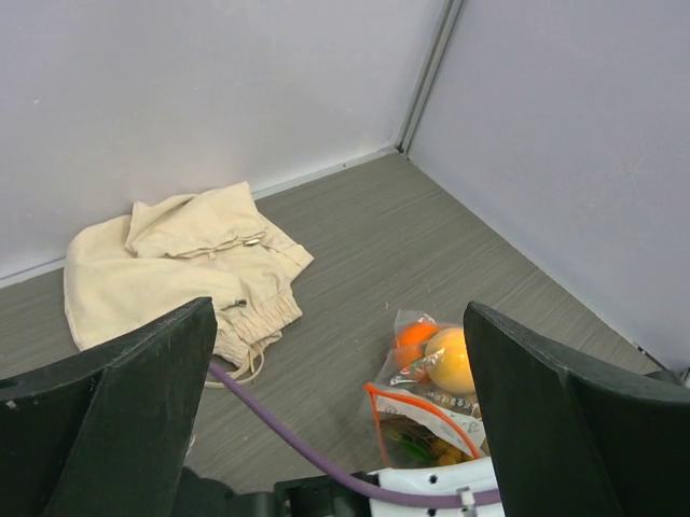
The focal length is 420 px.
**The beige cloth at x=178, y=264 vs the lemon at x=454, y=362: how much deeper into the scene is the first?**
About 9.0 centimetres

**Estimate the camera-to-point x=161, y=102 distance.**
About 56.9 centimetres

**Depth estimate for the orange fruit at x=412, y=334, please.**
About 54.7 centimetres

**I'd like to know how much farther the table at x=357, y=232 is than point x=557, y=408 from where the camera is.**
About 69.5 centimetres

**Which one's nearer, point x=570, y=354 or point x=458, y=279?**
Point x=570, y=354

